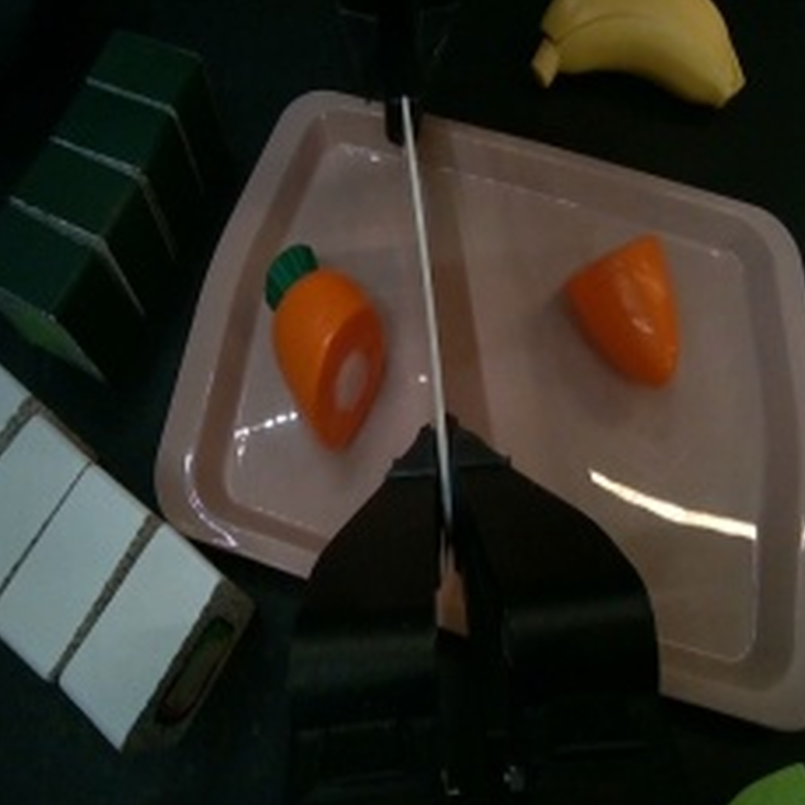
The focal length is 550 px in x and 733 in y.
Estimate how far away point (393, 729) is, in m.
0.07
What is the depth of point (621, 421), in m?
0.21
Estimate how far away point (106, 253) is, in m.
0.19
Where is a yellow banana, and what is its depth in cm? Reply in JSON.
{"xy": [652, 22], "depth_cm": 25.9}
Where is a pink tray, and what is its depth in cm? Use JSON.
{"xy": [719, 484], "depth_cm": 20.6}
